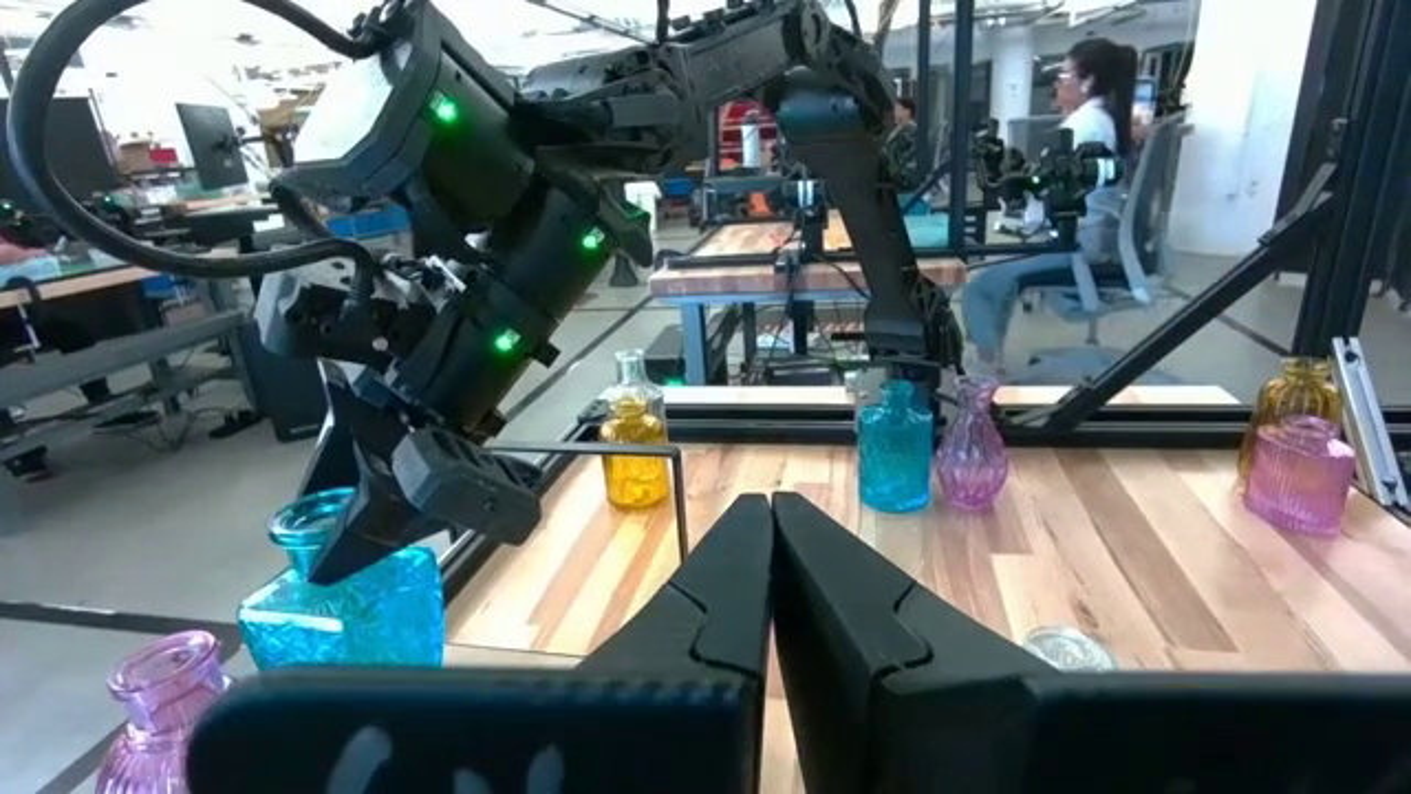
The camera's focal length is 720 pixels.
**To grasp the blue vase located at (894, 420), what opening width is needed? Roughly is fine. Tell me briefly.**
Around 6 cm, I'd say.

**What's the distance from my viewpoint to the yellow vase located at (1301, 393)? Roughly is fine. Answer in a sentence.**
It's 58 cm away.

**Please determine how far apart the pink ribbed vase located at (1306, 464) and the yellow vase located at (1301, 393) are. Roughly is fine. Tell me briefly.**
approx 7 cm

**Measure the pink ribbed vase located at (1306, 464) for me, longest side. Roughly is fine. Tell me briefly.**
Roughly 9 cm at its longest.

